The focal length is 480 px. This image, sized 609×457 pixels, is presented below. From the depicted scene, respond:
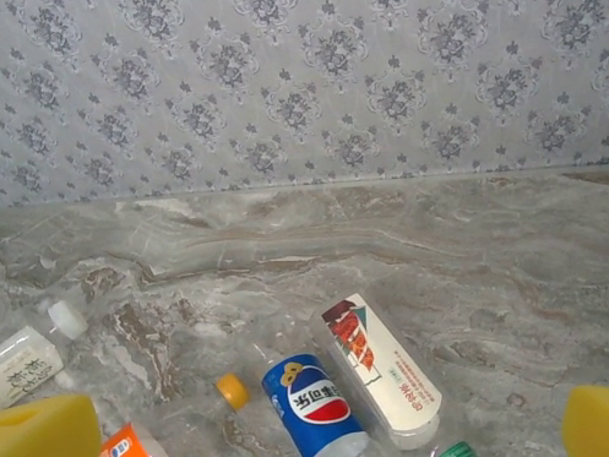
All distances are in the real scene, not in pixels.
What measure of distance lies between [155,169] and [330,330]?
37.3 cm

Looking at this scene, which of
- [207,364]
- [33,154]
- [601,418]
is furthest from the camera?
[33,154]

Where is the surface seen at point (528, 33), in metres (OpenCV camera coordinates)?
(0.215, -0.187, 0.449)

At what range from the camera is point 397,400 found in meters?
0.343

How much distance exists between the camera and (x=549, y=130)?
525 millimetres

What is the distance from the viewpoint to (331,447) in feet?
1.101

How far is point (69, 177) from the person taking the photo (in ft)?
2.215

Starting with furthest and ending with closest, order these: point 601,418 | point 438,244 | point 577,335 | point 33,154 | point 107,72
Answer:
point 33,154 → point 107,72 → point 438,244 → point 577,335 → point 601,418

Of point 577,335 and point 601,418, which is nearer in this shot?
point 601,418

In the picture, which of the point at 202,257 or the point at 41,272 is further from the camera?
the point at 41,272

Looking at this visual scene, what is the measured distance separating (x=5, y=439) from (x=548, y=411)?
40.1 cm

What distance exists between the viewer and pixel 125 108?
575 mm

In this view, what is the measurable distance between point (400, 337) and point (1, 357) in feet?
1.210

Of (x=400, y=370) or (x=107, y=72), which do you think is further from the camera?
(x=107, y=72)

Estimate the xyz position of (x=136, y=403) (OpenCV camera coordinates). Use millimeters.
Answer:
(-159, 167, 458)

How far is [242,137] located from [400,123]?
0.624 ft

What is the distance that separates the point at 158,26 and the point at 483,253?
40.4cm

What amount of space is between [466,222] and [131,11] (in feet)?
1.337

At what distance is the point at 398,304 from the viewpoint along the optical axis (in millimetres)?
467

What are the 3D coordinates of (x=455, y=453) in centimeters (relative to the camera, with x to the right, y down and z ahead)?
(10.4, 15.6, 32.4)

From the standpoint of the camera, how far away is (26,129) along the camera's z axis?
0.617 meters

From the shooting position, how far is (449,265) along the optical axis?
1.586ft

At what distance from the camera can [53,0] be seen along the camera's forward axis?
48.4cm
